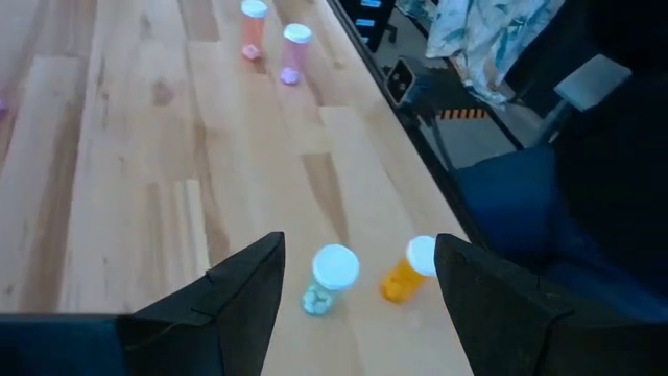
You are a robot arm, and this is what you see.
<question>From this vantage point, how far off is point x=525, y=78 (millimetres)? Reply in plain English.</question>
<answer>I'd estimate 2197 mm.</answer>
<question>Would the pale green bottle located at x=326, y=277 be farther from the viewpoint than the orange bottle located at x=406, y=268?</question>
<answer>No</answer>
<question>what depth is point x=142, y=81 at
Measure in millimetres. Reply in plain English.</question>
<answer>Maybe 339 mm.</answer>
<question>Estimate the distance from the camera to point x=39, y=106. Measure in millimetres. Reply in plain English.</question>
<answer>293 mm, roughly.</answer>
